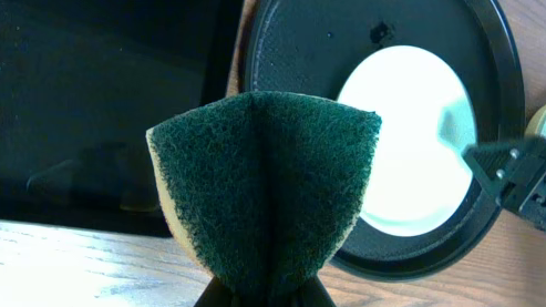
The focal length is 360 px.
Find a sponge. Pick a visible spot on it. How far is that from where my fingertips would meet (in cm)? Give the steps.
Where the fingertips would meet: pixel (259, 274), depth ≈ 9.5 cm
Sponge: pixel (264, 156), depth ≈ 9.2 cm
Ahead = object depth − fingertip depth = 9.2 − 9.5 = -0.3 cm
Right of the fingertips ≈ 0.1 cm
Down from the fingertips ≈ -3.1 cm
Distance = √(ahead² + right² + down²) = √((-0.3)² + 0.1² + (-3.1)²) = 3.1 cm
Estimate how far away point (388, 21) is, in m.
0.374
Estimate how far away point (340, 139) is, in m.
0.088
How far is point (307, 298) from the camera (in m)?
0.076
